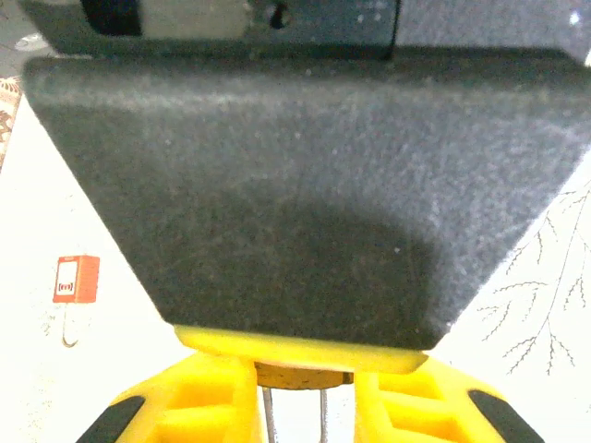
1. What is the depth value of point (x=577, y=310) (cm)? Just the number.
18
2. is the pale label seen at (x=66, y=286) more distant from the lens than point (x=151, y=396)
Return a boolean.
true
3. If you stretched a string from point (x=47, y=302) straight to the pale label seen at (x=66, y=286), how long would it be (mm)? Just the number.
70
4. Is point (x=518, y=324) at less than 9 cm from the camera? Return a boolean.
false
